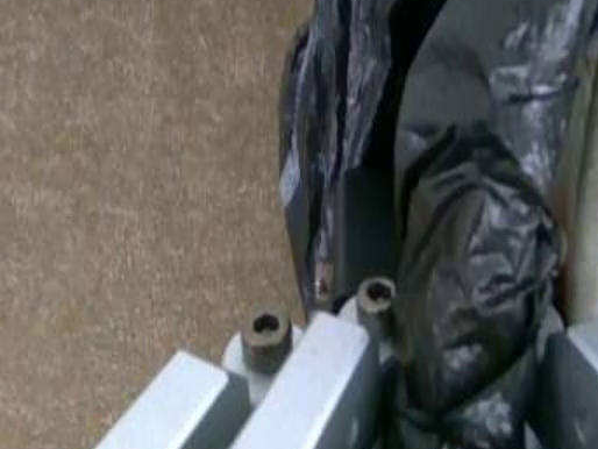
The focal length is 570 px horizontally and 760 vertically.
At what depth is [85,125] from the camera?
1.286ft

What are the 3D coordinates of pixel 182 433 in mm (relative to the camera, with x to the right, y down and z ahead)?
(-15, 20, 79)

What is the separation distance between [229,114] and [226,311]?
10.3 centimetres

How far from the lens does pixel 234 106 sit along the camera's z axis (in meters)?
0.410

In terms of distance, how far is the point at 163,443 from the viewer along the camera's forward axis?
0.253 ft

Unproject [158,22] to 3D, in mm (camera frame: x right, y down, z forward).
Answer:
(-99, -109, 409)

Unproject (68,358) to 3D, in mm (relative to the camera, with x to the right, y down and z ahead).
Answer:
(-142, 61, 373)

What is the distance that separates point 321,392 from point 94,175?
340 millimetres

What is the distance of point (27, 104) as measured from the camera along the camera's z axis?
1.273ft

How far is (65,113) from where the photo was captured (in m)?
0.391

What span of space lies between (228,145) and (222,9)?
0.078m

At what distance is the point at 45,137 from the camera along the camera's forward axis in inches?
15.25

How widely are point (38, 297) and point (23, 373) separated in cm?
3.5

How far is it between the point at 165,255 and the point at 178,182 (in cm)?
3.8

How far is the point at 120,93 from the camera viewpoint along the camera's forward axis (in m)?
0.398

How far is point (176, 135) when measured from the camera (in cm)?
40.0

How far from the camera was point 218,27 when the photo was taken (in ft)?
1.362

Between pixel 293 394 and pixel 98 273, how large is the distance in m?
0.327
